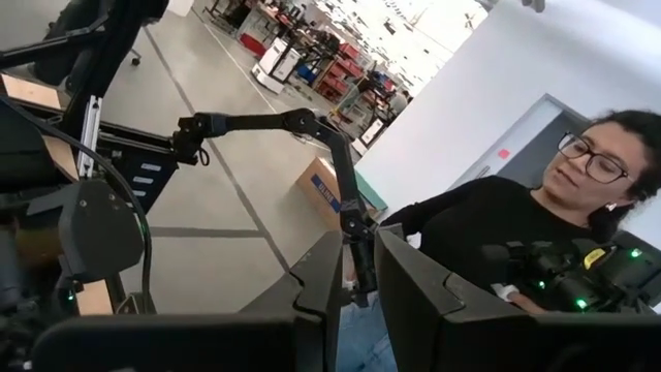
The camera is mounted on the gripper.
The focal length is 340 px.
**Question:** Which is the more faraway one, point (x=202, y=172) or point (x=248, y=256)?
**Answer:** Point (x=202, y=172).

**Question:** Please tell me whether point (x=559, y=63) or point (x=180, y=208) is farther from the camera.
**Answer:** Point (x=559, y=63).

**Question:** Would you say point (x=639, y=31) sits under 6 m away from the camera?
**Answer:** Yes.

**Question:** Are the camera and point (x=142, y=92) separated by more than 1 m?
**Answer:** Yes.

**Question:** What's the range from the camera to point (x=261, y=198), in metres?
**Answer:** Approx. 2.73 m.

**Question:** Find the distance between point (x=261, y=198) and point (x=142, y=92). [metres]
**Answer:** Approx. 1.34 m.

